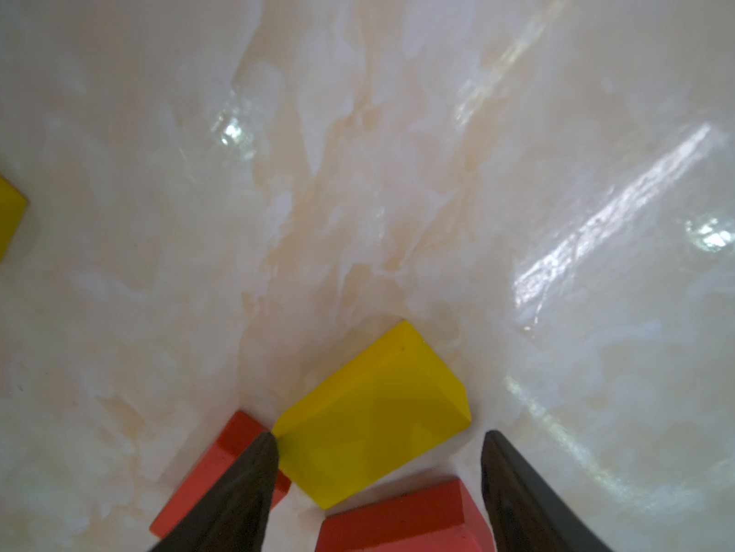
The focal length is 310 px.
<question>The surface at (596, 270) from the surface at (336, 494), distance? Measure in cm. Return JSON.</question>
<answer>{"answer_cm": 10.5}</answer>
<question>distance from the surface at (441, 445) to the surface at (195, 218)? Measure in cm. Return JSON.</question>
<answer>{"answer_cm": 10.8}</answer>
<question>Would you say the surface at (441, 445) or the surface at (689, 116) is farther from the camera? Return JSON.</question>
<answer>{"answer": "surface at (441, 445)"}</answer>
